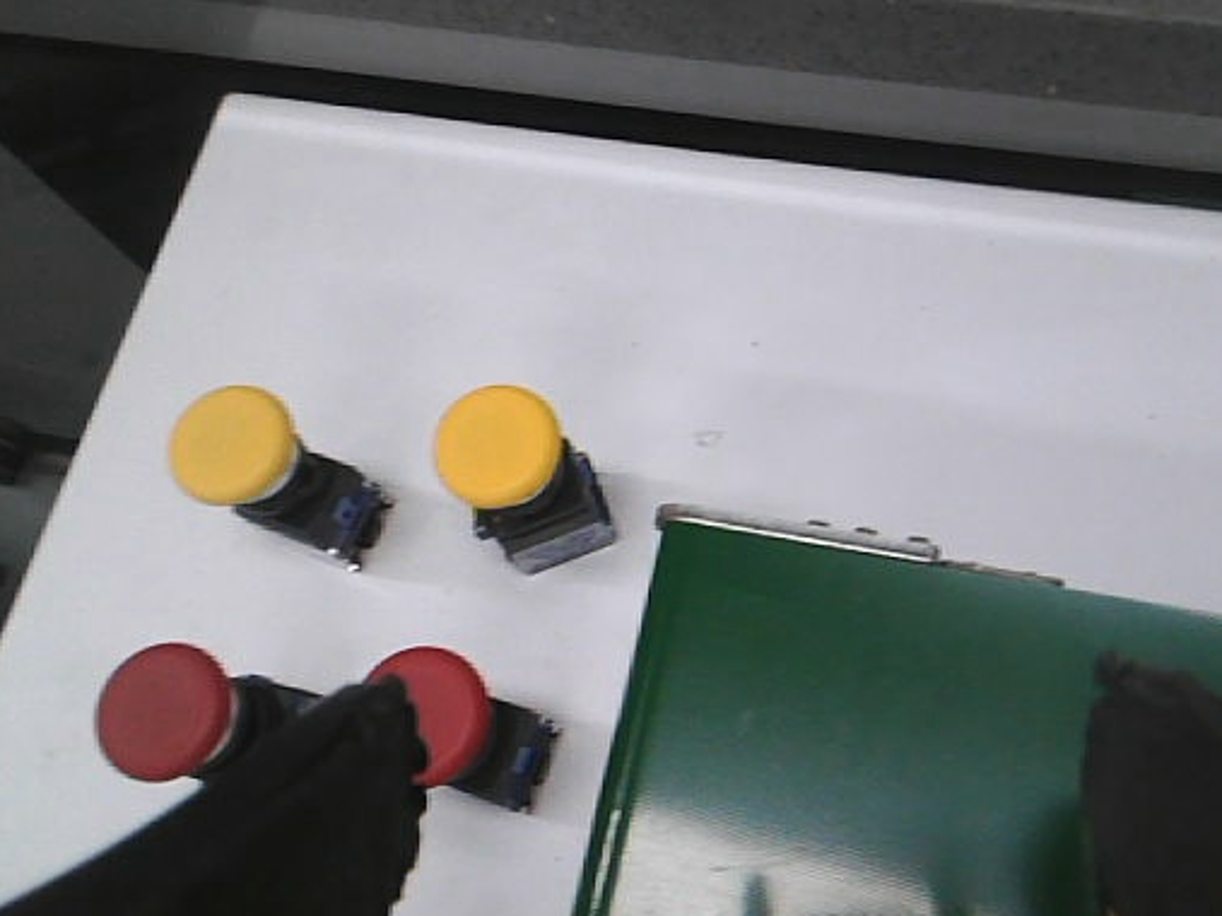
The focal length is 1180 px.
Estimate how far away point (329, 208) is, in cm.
46.4
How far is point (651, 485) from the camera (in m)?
0.408
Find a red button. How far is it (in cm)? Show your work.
Location: (165, 705)
Edge pixels: (97, 712), (232, 712)
Size in the image = 232 - 97 = 135 px
Real size ≈ 3.8 cm
Distance from the camera = focal length · real size / size in the image = 1180 · 3.8 / 135 = 33.2 cm
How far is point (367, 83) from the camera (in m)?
0.479
